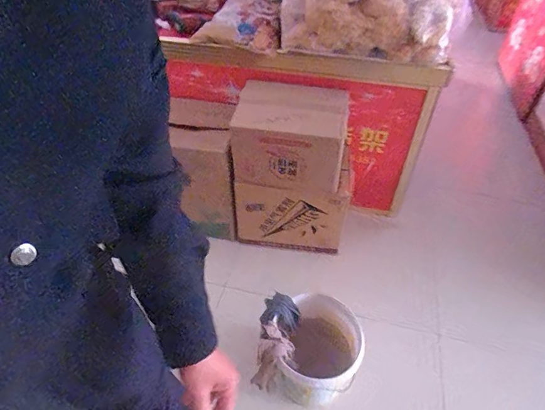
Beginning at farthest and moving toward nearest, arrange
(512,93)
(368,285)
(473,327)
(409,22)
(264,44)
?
(512,93) > (368,285) > (473,327) > (264,44) > (409,22)

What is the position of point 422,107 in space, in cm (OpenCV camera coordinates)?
(50.1, -32.3, 123.2)

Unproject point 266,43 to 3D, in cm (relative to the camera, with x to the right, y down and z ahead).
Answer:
(-1.9, -51.6, 118.6)

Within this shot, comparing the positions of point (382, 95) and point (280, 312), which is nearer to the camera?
point (280, 312)

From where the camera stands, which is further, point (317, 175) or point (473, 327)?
point (473, 327)

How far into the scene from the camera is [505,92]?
2318mm

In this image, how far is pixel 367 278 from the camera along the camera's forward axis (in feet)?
5.30

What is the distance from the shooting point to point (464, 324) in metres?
1.39

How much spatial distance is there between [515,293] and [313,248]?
81.7 cm

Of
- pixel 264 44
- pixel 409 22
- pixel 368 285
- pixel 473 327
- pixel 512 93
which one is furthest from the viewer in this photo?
pixel 512 93

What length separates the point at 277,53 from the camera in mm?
1203

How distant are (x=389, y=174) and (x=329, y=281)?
54.8 centimetres

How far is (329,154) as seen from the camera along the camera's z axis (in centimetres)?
113.0

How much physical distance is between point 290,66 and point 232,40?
0.21 meters

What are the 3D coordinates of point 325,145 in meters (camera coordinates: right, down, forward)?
(0.158, -0.177, 1.105)

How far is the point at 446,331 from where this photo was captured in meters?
1.40

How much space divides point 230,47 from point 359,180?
75.6 centimetres

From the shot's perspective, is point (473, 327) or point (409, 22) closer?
point (409, 22)

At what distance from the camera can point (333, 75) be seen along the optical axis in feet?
4.00

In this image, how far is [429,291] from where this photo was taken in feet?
4.96

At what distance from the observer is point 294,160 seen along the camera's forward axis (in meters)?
1.20

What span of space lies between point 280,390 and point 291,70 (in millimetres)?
1016

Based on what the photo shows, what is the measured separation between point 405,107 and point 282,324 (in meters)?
0.82
